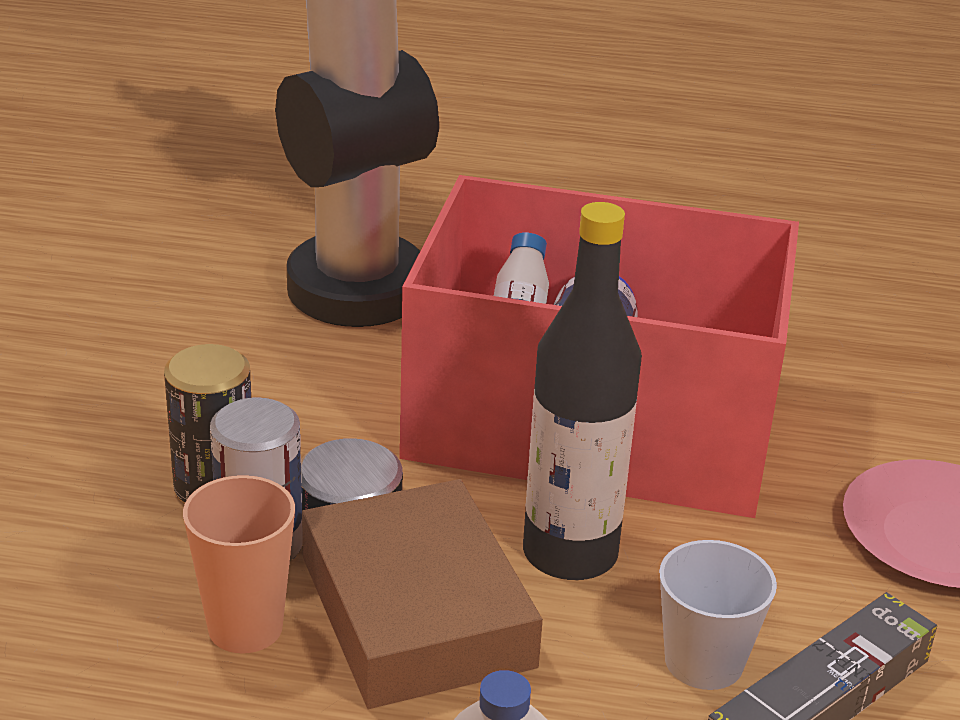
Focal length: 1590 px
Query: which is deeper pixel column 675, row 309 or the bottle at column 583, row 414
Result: pixel column 675, row 309
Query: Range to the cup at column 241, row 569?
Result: roughly 3.6 ft
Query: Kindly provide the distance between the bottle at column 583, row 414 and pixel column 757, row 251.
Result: roughly 1.1 ft
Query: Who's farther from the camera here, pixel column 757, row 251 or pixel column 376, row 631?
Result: pixel column 757, row 251
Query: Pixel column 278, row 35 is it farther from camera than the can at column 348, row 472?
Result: yes
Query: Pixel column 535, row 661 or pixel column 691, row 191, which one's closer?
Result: pixel column 535, row 661
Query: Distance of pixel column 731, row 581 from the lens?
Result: roughly 3.8 ft
